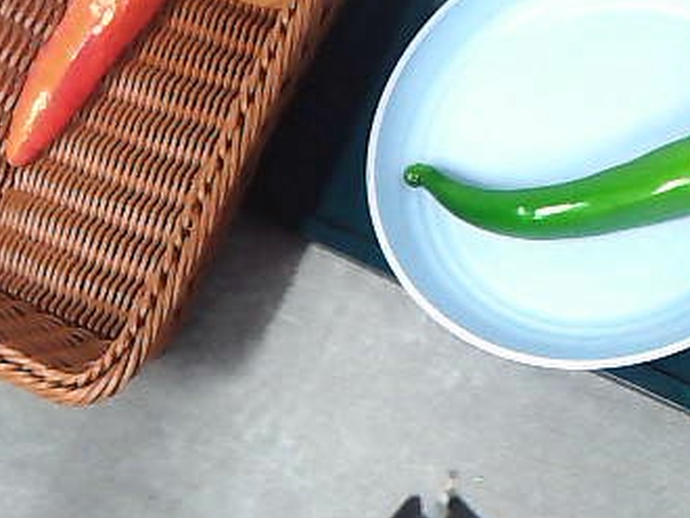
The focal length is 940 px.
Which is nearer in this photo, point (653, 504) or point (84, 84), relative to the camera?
point (653, 504)

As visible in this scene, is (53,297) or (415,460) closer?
(415,460)

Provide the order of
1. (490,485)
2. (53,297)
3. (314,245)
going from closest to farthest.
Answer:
(490,485) < (314,245) < (53,297)

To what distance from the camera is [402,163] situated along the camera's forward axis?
16.97 inches

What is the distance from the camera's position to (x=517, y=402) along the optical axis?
15.44 inches

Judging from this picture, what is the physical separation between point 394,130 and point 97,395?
173 mm

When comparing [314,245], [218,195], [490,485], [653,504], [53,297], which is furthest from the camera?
[53,297]

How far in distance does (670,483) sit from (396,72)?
215 mm

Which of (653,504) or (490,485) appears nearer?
(653,504)

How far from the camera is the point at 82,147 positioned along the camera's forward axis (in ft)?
1.70

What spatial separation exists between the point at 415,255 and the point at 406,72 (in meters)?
0.09

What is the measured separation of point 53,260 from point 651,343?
30.5 centimetres

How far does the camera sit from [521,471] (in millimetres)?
381

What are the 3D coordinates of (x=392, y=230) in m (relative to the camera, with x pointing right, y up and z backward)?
(0.020, 0.012, -0.411)

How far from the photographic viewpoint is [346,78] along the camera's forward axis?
0.48 meters

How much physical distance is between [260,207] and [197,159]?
1.72 inches

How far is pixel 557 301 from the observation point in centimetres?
39.3

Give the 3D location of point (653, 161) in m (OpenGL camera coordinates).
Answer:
(0.121, 0.039, -0.367)

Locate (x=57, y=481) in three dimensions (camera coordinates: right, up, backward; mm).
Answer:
(-139, -109, -468)

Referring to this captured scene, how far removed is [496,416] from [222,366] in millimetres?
137

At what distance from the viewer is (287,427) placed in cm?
43.0

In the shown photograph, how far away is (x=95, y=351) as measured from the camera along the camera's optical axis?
0.44m

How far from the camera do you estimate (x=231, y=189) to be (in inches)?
16.75
